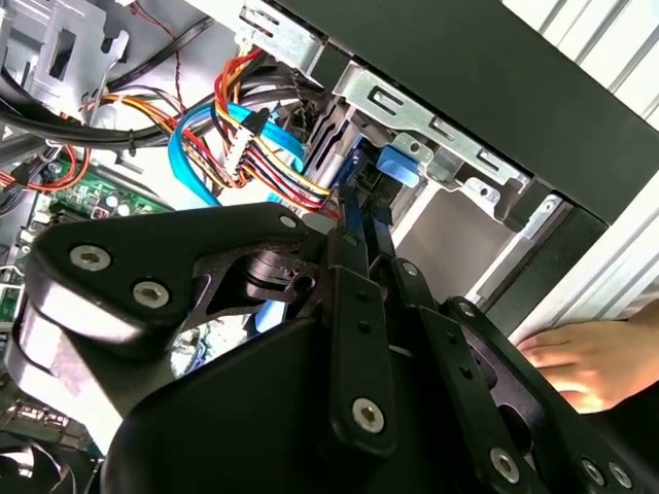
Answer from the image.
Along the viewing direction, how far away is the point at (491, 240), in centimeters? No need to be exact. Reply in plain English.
From the lens, the point at (491, 240) is about 20 cm away.
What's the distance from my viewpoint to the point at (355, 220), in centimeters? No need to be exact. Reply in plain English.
In camera coordinates, the point at (355, 220) has a depth of 14 cm.
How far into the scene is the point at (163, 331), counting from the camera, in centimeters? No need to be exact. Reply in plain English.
The estimated depth of the point at (163, 331) from the camera is 7 cm.
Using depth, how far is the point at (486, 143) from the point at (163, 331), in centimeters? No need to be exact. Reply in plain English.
distance from the point at (486, 143) to the point at (163, 331) is roughly 13 cm
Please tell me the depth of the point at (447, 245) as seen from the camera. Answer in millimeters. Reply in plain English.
The z-distance from the camera to the point at (447, 245) is 246 mm.
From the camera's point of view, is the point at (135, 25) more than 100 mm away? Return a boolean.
True
